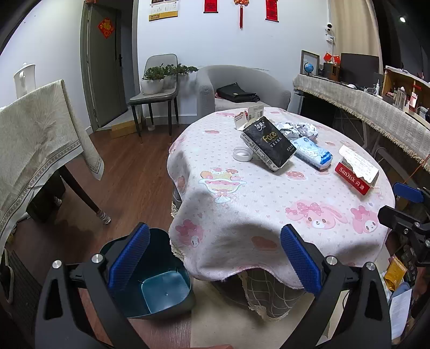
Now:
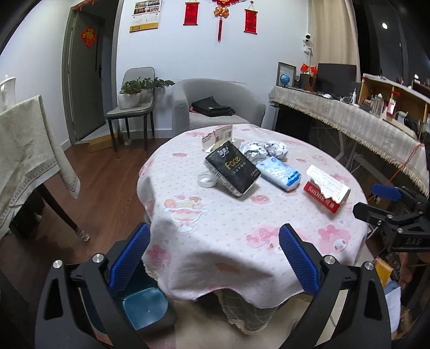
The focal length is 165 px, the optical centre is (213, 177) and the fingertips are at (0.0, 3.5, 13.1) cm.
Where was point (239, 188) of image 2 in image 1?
[276, 161]
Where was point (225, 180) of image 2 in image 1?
[262, 153]
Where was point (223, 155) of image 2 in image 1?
[260, 129]
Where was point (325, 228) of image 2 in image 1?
[357, 208]
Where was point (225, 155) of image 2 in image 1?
[262, 129]
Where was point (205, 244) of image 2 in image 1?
[244, 215]
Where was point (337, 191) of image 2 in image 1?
[368, 171]
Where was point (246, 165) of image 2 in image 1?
[282, 140]
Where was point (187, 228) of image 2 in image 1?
[225, 199]
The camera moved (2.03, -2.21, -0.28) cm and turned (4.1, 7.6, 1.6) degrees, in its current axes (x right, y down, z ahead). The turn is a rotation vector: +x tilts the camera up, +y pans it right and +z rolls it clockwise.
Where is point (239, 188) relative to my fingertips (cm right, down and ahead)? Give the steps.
Match in image 1: (276, 161)
Lens distortion: small
Corrected for the turn = (276, 161) rotated by (-4.1, -7.6, -1.6) degrees = (251, 172)
Shift in y = 172 - 188 = -16 px
Pixels from centre = 172 - 177 = -5 px
Depth = (focal length · move down - pixels from centre · move ahead) / shift = (165 · (-2.21) - (-5) · (-0.28)) / (-16) = (-364.65 - 1.4) / (-16) = -366.05 / (-16) = 22.9 cm
Right of the camera = (x - centre x) · depth / focal length = (239 - 213) · 22.9 / 165 = 3.6 cm
Down from the camera = (y - centre y) · depth / focal length = (188 - 177) · 22.9 / 165 = 1.5 cm
Offset = (right, down, depth) - fingertips = (3.6, 1.5, 22.9) - (0.0, 3.5, 13.1) = (3.6, -2.0, 9.8) cm
Between the fingers? no
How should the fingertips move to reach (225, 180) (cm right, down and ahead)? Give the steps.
Match in image 1: (262, 153)
Lens distortion: small
Corrected for the turn = (262, 153) rotated by (-4.1, -7.6, -1.6) degrees = (238, 164)
Shift in y = 164 - 180 = -16 px
Pixels from centre = 164 - 177 = -13 px
Depth = (focal length · move down - pixels from centre · move ahead) / shift = (165 · (-2.21) - (-13) · (-0.28)) / (-16) = (-364.65 - 3.64) / (-16) = -368.29 / (-16) = 23.0 cm
Right of the camera = (x - centre x) · depth / focal length = (225 - 213) · 23.0 / 165 = 1.7 cm
Down from the camera = (y - centre y) · depth / focal length = (180 - 177) · 23.0 / 165 = 0.4 cm
Offset = (right, down, depth) - fingertips = (1.7, 0.4, 23.0) - (0.0, 3.5, 13.1) = (1.7, -3.1, 9.9) cm
Between the fingers? no
